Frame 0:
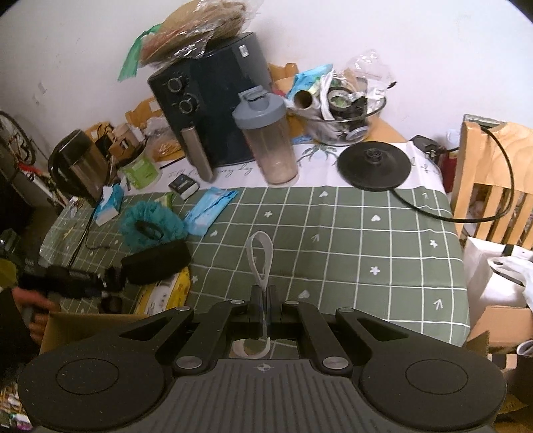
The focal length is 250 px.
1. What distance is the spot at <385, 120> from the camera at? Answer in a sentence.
It's about 676 mm away.
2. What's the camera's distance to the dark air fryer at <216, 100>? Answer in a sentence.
It's roughly 449 mm from the lens.
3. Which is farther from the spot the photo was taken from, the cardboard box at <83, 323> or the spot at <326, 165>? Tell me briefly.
Probably the spot at <326, 165>.
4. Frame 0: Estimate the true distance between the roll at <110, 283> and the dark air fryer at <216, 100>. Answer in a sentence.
I'd say 396 mm.
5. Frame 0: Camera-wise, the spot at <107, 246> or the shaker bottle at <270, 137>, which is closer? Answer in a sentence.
That's the shaker bottle at <270, 137>.
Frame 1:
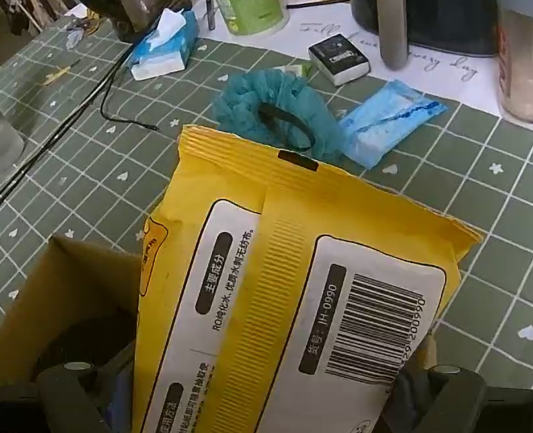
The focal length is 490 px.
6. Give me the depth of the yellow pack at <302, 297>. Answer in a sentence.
The yellow pack at <302, 297> sits about 106 mm away.
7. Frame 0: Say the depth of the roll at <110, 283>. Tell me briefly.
Somewhere near 349 mm.
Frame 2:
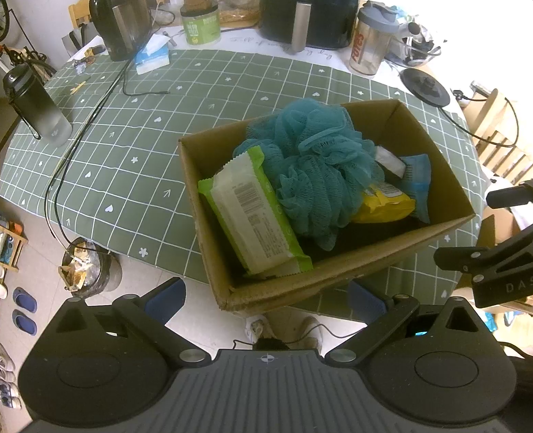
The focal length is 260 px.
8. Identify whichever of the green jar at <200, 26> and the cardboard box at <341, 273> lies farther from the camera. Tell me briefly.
the green jar
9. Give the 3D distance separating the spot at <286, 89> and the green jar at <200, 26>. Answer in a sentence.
It comes to 296 mm.
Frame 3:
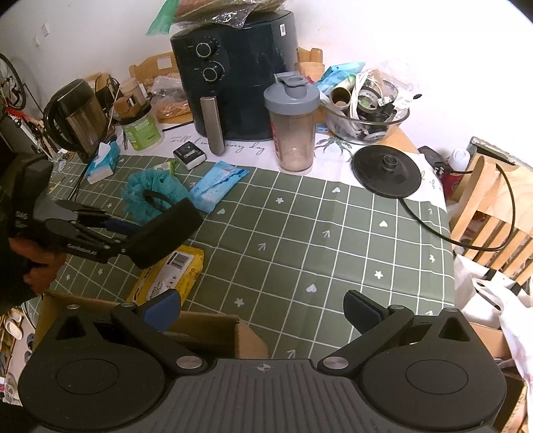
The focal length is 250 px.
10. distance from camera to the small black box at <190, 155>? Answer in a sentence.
Its depth is about 520 mm.
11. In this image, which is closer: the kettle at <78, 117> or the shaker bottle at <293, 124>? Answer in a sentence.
That would be the shaker bottle.
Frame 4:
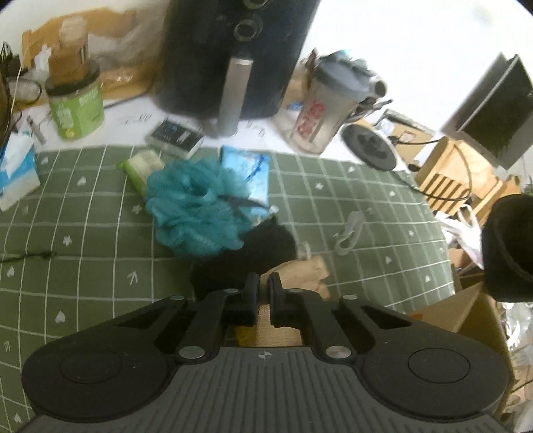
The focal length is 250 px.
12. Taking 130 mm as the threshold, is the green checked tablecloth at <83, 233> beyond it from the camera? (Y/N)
Y
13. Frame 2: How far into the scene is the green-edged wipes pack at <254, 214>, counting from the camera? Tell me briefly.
Somewhere near 204 mm.
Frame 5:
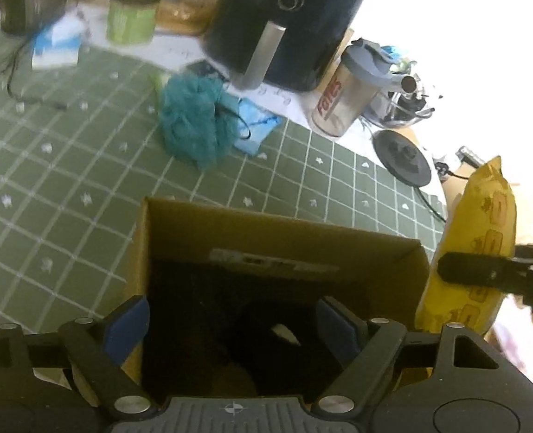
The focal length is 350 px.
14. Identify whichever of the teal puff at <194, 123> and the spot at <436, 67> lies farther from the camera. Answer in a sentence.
I'd go with the spot at <436, 67>.
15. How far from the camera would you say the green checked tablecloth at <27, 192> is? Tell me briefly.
Roughly 353 mm.
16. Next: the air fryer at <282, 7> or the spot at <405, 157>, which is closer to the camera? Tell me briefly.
The air fryer at <282, 7>, by the look of it.
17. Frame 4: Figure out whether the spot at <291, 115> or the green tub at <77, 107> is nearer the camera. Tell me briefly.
the green tub at <77, 107>
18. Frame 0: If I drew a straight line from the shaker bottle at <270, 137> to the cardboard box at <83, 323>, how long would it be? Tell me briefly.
391 mm
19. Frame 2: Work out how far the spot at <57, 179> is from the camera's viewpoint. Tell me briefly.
Estimated at 392 mm.
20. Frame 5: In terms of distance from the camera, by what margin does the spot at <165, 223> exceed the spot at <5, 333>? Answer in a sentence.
The gap is 179 mm.
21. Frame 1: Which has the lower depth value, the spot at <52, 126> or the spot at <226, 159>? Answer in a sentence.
The closer one is the spot at <226, 159>.
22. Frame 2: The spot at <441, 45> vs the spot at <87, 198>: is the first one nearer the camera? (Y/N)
N
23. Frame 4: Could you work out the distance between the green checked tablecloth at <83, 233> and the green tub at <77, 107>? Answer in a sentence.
That's roughly 196 mm.
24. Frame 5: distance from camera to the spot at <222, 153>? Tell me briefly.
Close to 500 mm.
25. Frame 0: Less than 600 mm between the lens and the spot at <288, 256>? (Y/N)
Y
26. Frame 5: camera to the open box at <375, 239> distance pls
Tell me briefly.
Looks like 299 mm.
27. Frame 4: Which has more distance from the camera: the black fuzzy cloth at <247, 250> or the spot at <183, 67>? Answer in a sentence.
The spot at <183, 67> is the more distant one.
